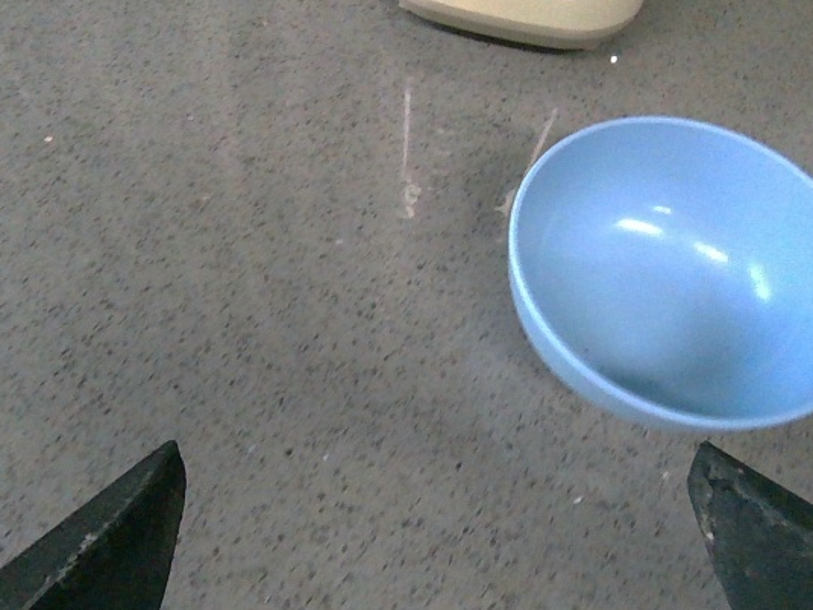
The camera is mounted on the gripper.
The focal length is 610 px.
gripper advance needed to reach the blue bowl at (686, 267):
17.8 cm.
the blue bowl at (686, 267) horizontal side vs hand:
Right.
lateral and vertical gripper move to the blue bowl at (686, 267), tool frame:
Right by 13.5 cm, down by 4.2 cm.
